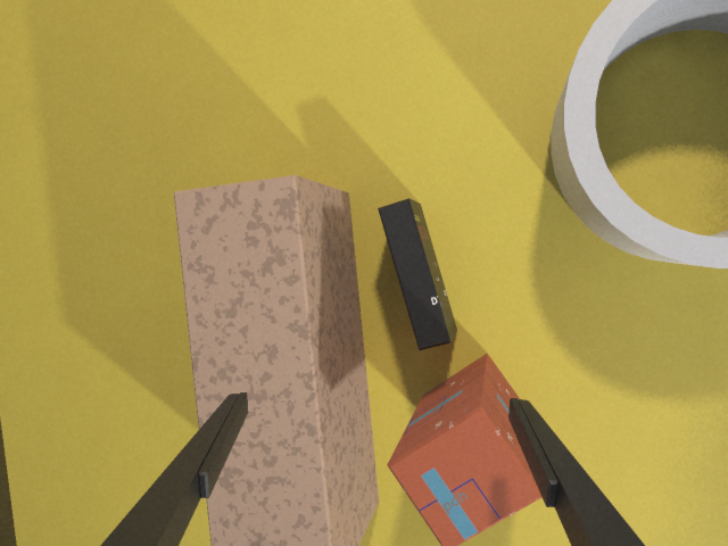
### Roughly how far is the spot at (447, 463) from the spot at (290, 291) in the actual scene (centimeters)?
7 cm

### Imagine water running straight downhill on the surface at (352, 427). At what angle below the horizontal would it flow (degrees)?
90°

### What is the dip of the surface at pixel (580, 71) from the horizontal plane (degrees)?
0°

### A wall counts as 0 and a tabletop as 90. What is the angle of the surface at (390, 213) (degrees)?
89°

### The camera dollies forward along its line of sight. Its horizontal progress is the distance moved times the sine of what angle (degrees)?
14°

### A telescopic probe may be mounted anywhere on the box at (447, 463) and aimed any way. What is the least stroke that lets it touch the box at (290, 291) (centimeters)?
2 cm

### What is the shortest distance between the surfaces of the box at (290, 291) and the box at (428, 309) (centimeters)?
2 cm

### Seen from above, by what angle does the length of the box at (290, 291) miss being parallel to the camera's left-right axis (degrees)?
84°

